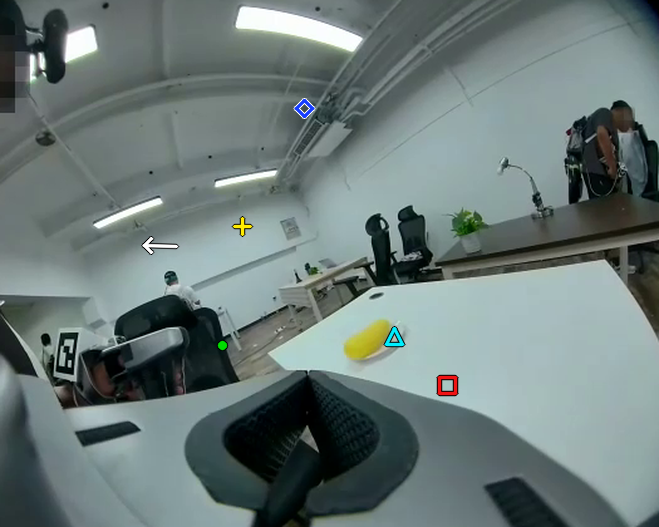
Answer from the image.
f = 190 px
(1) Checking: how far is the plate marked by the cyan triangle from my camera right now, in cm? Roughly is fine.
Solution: 44 centimeters
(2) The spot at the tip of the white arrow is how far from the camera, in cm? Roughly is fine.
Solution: 314 centimeters
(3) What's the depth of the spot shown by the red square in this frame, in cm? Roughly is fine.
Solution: 25 centimeters
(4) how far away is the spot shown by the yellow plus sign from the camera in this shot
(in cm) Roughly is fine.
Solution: 443 centimeters
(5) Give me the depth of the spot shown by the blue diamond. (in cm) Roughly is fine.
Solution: 283 centimeters
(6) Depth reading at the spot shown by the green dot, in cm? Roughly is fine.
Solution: 72 centimeters
